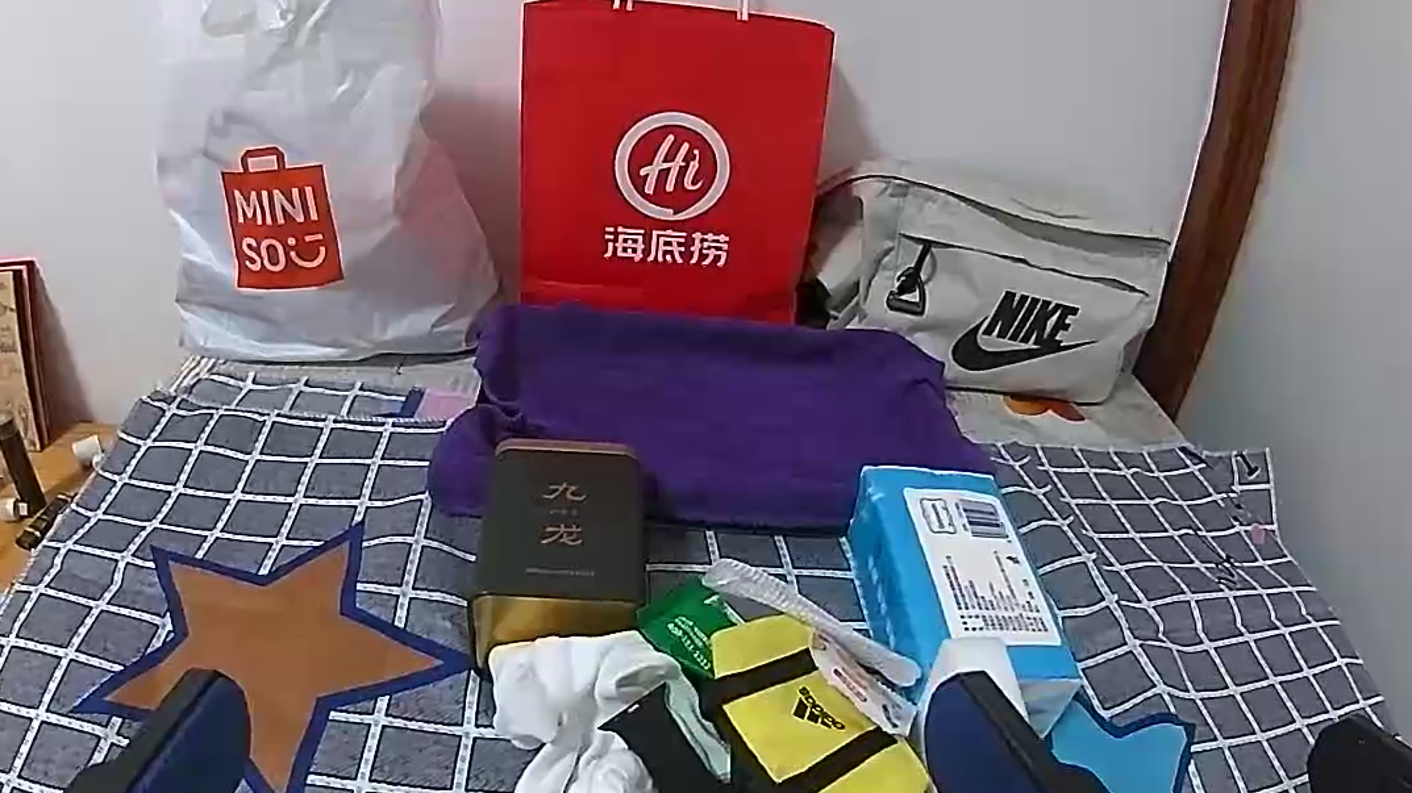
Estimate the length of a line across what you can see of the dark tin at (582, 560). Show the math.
Actual span ≈ 7.8 cm
Edges: (477, 556), (646, 563)
Span in pixels = √((646 - 477)² + (563 - 556)²) = 169 px
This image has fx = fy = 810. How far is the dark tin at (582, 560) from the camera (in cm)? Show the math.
Distance = focal length × actual span / span in pixels = 810 × 7.8 / 169 = 37.4 cm
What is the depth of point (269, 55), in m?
0.448
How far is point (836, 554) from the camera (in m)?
0.472
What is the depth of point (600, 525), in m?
0.389
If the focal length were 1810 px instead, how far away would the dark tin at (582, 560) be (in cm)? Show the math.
Distance = focal length × actual span / span in pixels = 1810 × 7.8 / 169 = 83.5 cm
